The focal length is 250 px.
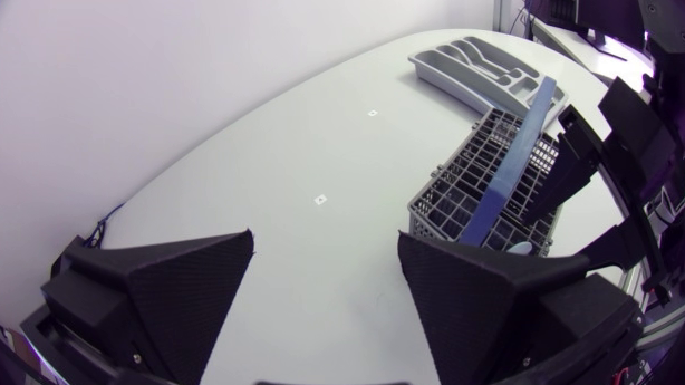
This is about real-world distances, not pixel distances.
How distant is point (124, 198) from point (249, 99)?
47.5 cm

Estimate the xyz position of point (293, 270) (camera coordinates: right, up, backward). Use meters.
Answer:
(-0.070, -0.116, -0.356)

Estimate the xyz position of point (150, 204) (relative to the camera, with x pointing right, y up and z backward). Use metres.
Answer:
(-0.480, -0.041, -0.501)

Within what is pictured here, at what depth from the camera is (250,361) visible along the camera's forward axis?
281mm

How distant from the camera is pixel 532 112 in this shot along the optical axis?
158 millimetres

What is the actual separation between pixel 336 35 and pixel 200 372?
2.544 feet

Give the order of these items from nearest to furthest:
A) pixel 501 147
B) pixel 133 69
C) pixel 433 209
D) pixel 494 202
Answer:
pixel 494 202
pixel 433 209
pixel 501 147
pixel 133 69

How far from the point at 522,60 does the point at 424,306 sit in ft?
2.40

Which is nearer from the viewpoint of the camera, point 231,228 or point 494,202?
point 494,202

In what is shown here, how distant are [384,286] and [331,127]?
34.0 centimetres

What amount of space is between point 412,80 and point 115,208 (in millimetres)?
913

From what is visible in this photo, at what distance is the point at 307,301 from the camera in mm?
326

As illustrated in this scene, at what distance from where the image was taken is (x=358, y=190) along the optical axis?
41.9 cm

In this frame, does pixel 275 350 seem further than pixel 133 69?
No

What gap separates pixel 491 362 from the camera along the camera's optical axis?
4.2cm

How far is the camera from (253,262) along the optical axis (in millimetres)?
373

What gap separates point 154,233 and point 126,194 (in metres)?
0.23

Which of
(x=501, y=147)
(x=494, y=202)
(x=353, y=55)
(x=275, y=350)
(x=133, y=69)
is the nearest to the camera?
(x=494, y=202)

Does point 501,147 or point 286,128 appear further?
point 286,128

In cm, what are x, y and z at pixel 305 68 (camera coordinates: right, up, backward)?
(-10.5, 35.2, -65.5)

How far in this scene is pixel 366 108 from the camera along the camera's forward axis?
0.54 meters

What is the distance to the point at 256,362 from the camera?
280mm

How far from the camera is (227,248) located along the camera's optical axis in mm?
81
